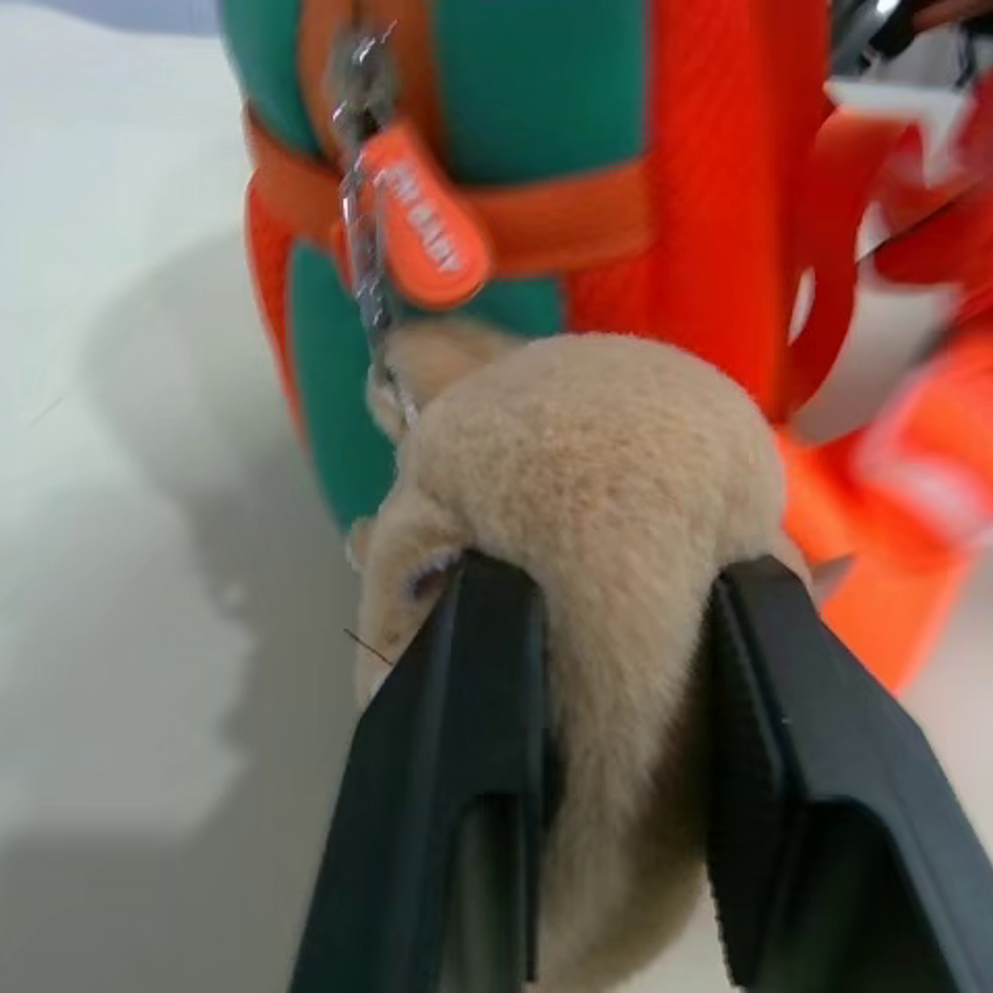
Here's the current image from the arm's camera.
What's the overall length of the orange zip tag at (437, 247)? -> about 1.0 in
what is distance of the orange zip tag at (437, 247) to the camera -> about 4.5 in
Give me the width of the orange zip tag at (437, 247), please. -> about 0.5 in
